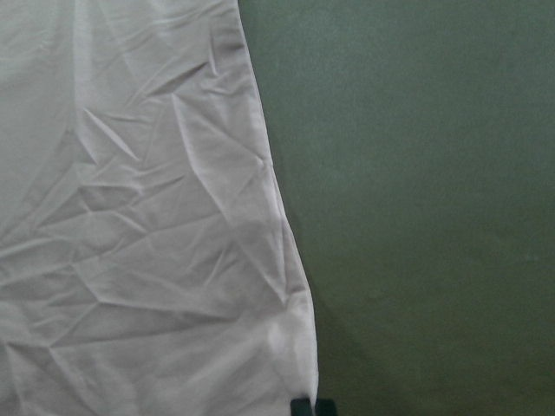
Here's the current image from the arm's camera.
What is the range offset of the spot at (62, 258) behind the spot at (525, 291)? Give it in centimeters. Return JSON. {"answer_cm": 3.5}
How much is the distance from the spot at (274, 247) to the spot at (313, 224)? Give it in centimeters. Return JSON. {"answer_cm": 2.3}
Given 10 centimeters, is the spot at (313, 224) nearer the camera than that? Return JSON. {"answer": false}
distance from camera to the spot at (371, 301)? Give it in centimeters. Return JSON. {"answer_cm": 18.4}
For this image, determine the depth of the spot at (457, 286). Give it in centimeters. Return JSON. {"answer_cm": 18.1}
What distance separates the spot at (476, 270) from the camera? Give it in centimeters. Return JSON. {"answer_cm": 18.3}
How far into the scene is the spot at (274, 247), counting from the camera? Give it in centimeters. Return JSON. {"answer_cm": 19.8}
